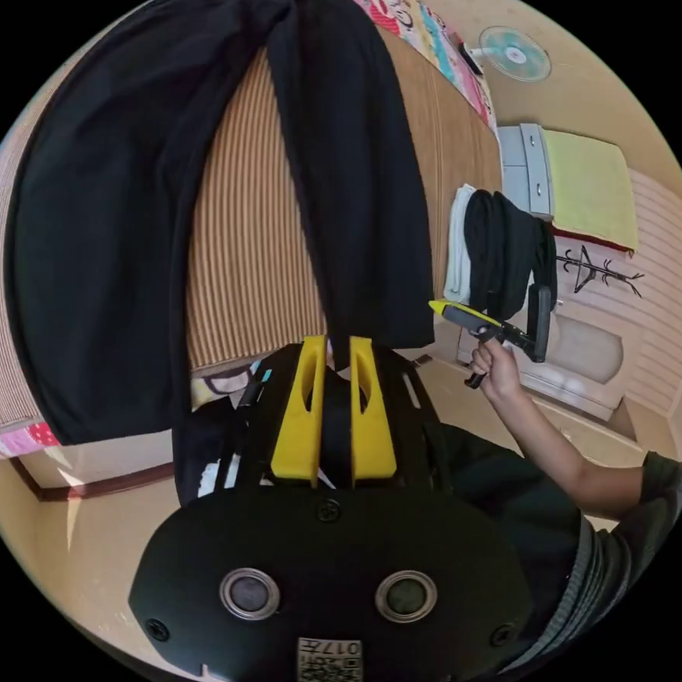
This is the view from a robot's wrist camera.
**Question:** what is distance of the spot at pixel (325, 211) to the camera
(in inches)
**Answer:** 10.3

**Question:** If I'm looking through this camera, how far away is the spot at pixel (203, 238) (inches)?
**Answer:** 7.8

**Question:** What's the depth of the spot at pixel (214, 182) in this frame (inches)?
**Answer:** 7.1

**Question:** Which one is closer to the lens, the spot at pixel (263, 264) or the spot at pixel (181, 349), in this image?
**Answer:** spot at pixel (181, 349)

